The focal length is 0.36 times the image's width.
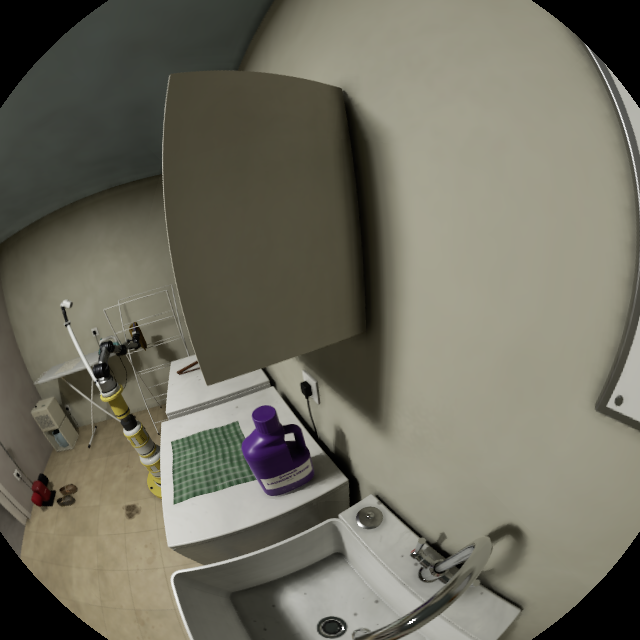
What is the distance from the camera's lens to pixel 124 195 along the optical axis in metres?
1.44

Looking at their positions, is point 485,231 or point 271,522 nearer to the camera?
point 485,231

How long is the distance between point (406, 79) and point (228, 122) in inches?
8.75

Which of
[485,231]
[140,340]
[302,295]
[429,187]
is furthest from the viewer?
[140,340]

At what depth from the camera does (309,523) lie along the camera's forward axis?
21.20 inches

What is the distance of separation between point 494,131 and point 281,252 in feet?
0.90

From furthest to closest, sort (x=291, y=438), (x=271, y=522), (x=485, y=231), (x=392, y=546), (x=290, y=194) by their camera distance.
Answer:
(x=291, y=438), (x=271, y=522), (x=392, y=546), (x=290, y=194), (x=485, y=231)

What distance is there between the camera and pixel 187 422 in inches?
31.66

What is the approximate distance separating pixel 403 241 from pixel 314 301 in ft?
0.47

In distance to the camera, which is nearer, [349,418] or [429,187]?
[429,187]

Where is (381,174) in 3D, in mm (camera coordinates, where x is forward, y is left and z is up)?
(255, -81, 191)

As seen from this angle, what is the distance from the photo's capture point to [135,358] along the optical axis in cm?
189.5

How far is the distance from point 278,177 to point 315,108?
0.14 m

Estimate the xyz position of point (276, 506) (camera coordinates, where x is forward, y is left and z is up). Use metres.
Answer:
(0.478, 0.118, -0.507)

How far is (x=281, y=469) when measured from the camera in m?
0.48

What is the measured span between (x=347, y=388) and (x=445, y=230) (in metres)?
0.38

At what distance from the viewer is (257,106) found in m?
0.20

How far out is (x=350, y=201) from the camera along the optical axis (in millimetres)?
302

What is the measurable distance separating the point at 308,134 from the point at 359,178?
9.8cm

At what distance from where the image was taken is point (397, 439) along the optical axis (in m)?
0.37

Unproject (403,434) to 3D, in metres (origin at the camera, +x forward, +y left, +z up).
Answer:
(0.353, -0.146, -0.201)

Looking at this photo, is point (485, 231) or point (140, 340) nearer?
point (485, 231)

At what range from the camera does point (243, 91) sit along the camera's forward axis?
0.588 ft
